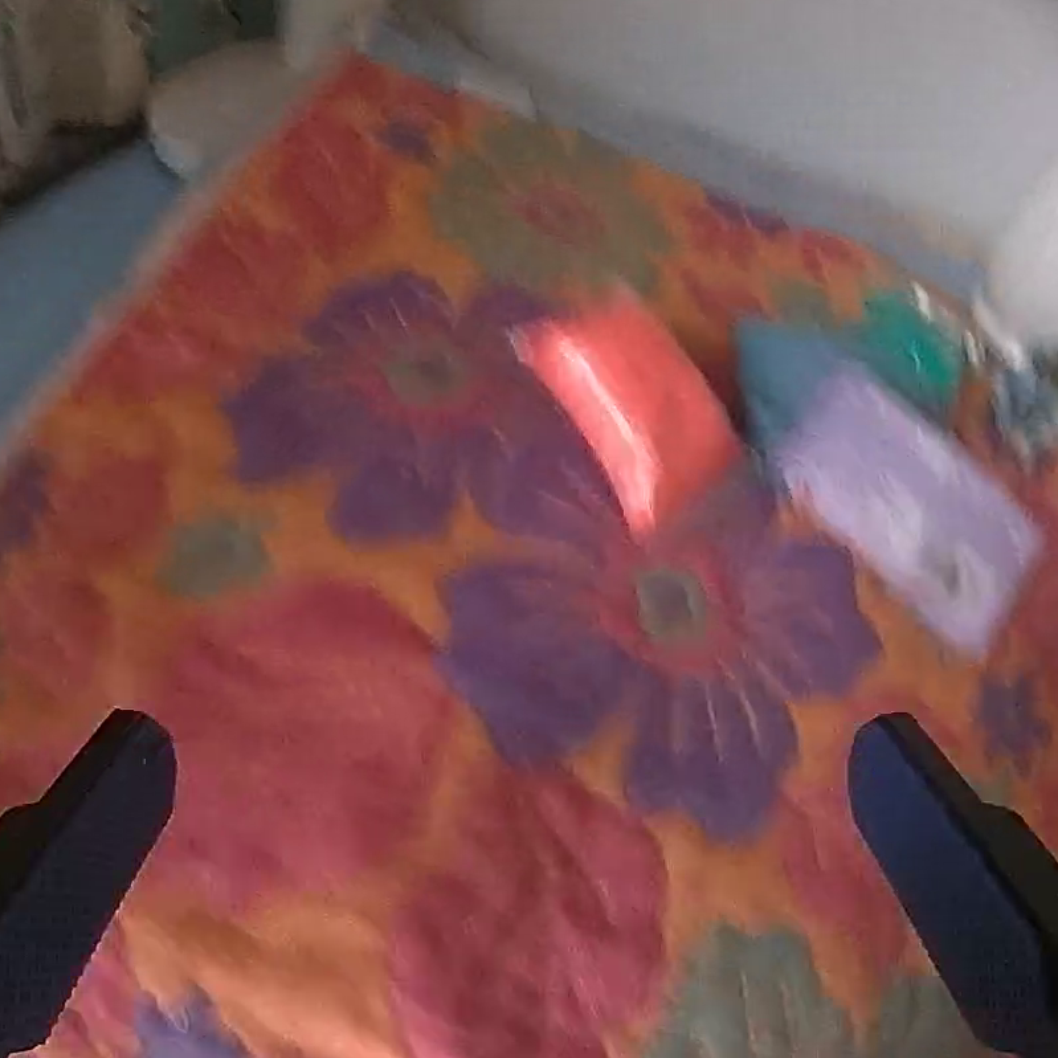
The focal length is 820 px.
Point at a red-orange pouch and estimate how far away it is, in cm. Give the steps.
Pixel: (623, 408)
Edges: (577, 314), (694, 494)
Size in pixels = √((694 − 577)² + (494 − 314)²) = 215 px
True size ≈ 5.6 cm
Distance = focal length × true size ÷ size in pixels = 820 × 5.6 ÷ 215 = 21.4 cm
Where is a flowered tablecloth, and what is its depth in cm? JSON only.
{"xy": [305, 766], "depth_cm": 15.7}
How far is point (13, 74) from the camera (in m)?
0.260
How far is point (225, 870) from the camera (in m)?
0.140
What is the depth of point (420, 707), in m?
0.171
